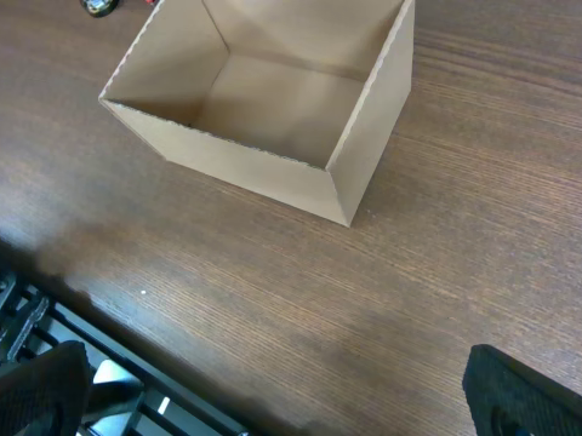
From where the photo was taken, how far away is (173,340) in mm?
325

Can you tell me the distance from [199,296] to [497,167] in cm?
25.7

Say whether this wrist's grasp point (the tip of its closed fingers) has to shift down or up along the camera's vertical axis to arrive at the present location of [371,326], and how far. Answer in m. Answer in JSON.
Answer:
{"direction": "down", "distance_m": 0.045}

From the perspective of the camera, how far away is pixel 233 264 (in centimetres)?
33.2

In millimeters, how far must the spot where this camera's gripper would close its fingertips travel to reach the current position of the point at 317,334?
210

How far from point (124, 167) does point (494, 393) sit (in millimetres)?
387

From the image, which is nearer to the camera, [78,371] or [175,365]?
[78,371]

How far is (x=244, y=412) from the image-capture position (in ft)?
0.962

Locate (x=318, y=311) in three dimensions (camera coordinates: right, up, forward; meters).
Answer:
(0.021, -0.072, 0.302)

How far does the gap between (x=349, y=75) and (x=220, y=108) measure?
0.128 metres

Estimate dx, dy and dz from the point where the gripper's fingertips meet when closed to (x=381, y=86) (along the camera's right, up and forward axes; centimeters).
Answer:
(6.1, 11.9, 15.8)

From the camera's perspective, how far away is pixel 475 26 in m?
0.340

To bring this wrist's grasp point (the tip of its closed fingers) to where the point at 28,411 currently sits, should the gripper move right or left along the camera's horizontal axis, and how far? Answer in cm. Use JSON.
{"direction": "left", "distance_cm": 4.6}

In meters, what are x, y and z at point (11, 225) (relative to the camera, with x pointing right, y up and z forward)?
(-0.302, -0.009, 0.412)

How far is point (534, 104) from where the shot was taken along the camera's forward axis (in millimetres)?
307

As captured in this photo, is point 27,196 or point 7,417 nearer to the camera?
point 7,417

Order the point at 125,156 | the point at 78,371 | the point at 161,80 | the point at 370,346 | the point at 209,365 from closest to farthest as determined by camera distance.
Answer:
the point at 78,371
the point at 370,346
the point at 209,365
the point at 161,80
the point at 125,156

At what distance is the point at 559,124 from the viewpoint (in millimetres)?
297

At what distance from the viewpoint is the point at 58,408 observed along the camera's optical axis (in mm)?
81

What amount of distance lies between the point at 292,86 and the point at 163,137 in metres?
0.136

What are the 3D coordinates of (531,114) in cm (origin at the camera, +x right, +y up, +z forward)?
(18.5, 8.0, 30.5)

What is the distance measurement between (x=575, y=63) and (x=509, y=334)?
216 millimetres

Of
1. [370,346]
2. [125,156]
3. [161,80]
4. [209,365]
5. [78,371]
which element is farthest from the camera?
[125,156]

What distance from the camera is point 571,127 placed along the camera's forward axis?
29.4cm

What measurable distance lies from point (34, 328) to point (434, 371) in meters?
0.336

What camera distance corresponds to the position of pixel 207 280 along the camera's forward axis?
1.094 feet
